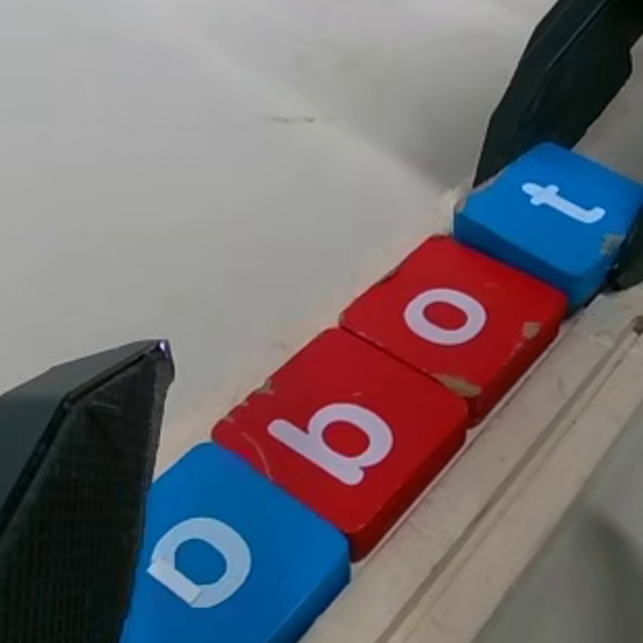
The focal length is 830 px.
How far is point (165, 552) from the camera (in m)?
0.11
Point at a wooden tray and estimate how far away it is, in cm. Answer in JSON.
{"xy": [542, 481], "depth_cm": 12.8}
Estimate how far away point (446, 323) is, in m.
0.14
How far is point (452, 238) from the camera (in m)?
0.16
